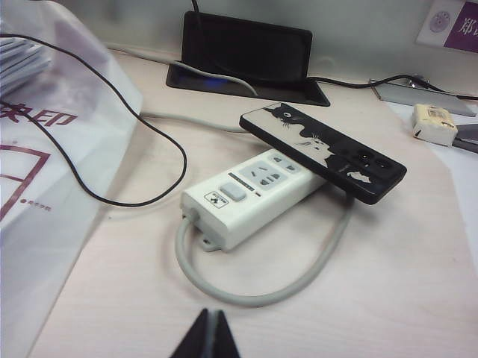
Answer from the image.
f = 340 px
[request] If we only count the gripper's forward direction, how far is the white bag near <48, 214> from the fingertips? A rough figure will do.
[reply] about 14 centimeters
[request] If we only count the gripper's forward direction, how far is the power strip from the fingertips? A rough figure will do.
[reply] about 17 centimeters
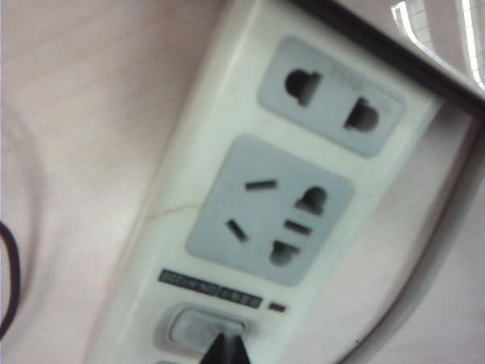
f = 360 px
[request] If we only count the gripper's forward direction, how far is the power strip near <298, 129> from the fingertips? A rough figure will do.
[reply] about 2 centimeters
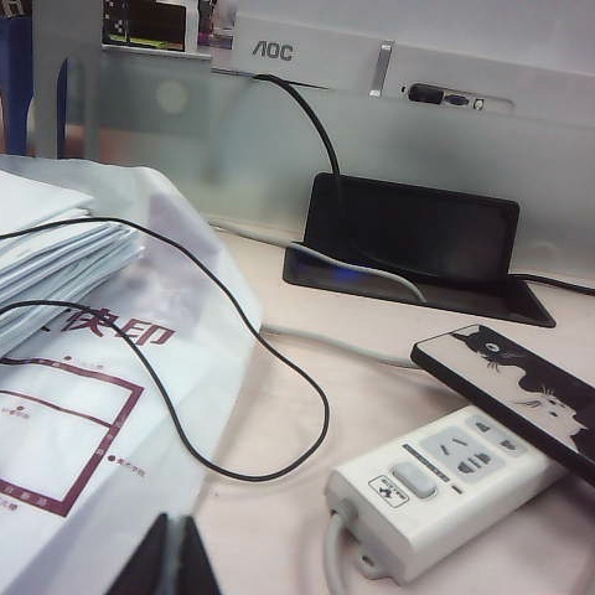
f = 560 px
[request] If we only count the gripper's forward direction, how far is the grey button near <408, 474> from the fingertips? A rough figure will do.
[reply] about 15 centimeters
